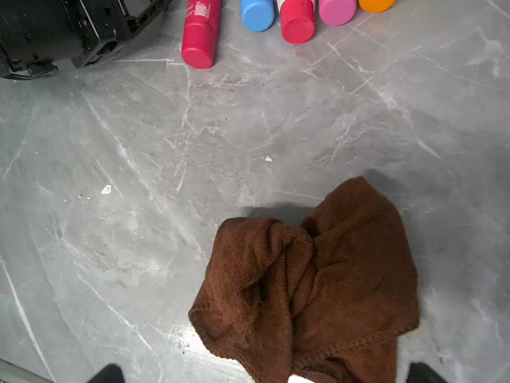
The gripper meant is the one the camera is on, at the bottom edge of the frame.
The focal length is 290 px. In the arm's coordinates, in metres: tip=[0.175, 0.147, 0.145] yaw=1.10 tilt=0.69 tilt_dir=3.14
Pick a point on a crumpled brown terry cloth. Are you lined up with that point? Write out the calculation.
Crumpled brown terry cloth: at (315, 293)
Spot straight below the gripper: (315, 315)
Error right in the image ≈ 0.000 m
Error up in the image ≈ 0.015 m
Image right, in the arm's axes = (cos(yaw), sin(yaw)) = (cos(1.10), sin(1.10)) = (0.454, 0.891)
Image up, in the arm's axes = (-sin(yaw), cos(yaw)) = (-0.891, 0.454)
Move = error right · image right + error up · image up = 0.000 · (0.454, 0.891) + 0.015 · (-0.891, 0.454) = (-0.013, 0.007) m
New position = tip + move = (0.175, 0.147) + (-0.013, 0.007) = (0.162, 0.154) m
Distance to move = √((-0.013)² + 0.007²) = 0.015 m
Lined up (within 0.02 m)? 0.015 < 0.02, so yes
